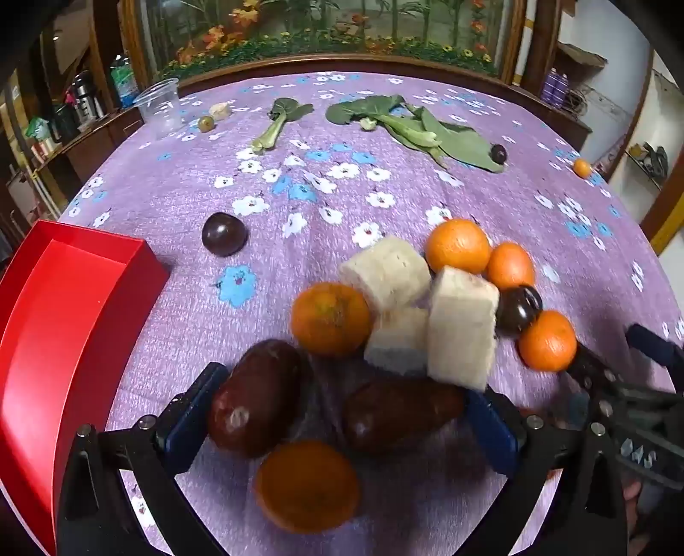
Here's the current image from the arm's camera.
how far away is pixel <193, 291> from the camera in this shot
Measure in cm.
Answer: 13.7 cm
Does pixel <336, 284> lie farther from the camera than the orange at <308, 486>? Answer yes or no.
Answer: yes
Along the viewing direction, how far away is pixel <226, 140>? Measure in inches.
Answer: 9.6 in
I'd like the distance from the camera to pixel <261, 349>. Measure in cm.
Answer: 10.0 cm
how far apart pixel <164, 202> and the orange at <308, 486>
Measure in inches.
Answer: 9.2 in
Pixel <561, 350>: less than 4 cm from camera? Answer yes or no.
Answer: no
